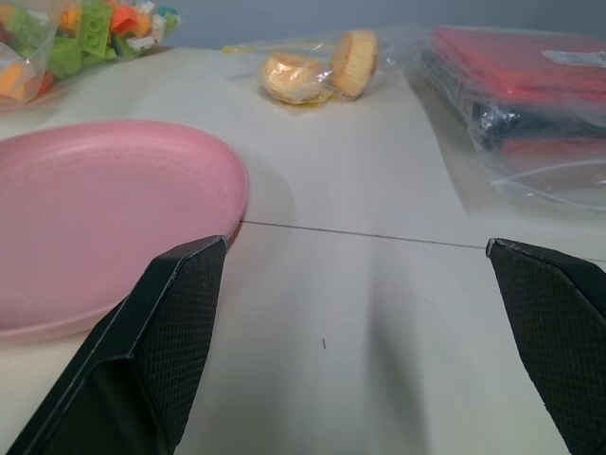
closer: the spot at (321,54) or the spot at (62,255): The spot at (62,255)
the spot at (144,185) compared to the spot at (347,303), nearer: The spot at (347,303)
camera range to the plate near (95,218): 23.1 centimetres
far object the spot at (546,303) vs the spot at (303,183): The spot at (303,183)
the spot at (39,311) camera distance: 16.9 centimetres
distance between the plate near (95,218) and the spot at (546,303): 23.7 centimetres
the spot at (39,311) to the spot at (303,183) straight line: 17.9 centimetres
